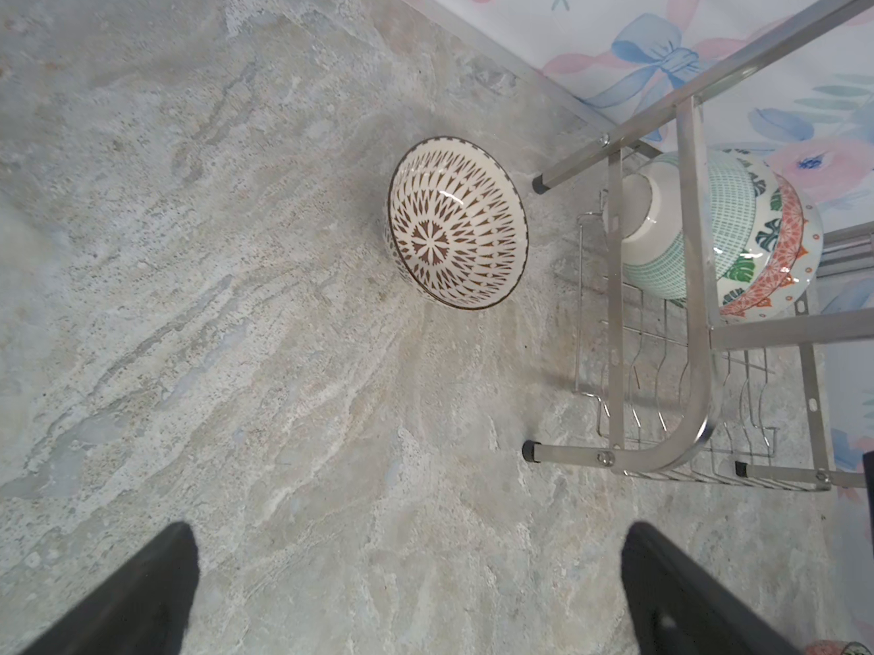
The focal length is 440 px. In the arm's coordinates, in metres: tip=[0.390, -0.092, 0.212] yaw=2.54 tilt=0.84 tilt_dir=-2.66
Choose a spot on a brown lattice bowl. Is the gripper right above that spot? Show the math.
Brown lattice bowl: pixel (457, 235)
Going straight down, the gripper lands at: (254, 461)
Error right in the picture ≈ 0.136 m
Error up in the picture ≈ 0.152 m
Picture right, in the arm's axes = (cos(yaw), sin(yaw)) = (cos(2.54), sin(2.54)) = (-0.824, 0.566)
Picture up, in the arm's axes = (-sin(yaw), cos(yaw)) = (-0.566, -0.824)
Move = error right × picture right + error up × picture up = 0.136 × (-0.824, 0.566) + 0.152 × (-0.566, -0.824) = (-0.198, -0.048) m
New position = tip + move = (0.390, -0.092) + (-0.198, -0.048) = (0.192, -0.140) m
Length of the move = √((-0.198)² + (-0.048)²) = 0.204 m
Lined up (within 0.02 m)? 0.204 ≥ 0.02, so no
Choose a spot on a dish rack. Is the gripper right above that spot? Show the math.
Dish rack: pixel (695, 427)
Going straight down, the gripper lands at: (254, 461)
Error right in the picture ≈ 0.210 m
Error up in the picture ≈ 0.018 m
Picture right, in the arm's axes = (cos(yaw), sin(yaw)) = (cos(2.54), sin(2.54)) = (-0.824, 0.566)
Picture up, in the arm's axes = (-sin(yaw), cos(yaw)) = (-0.566, -0.824)
Move = error right × picture right + error up × picture up = 0.210 × (-0.824, 0.566) + 0.018 × (-0.566, -0.824) = (-0.183, 0.104) m
New position = tip + move = (0.390, -0.092) + (-0.183, 0.104) = (0.207, 0.012) m
Length of the move = √((-0.183)² + 0.104²) = 0.210 m
Lined up (within 0.02 m)? 0.210 ≥ 0.02, so no
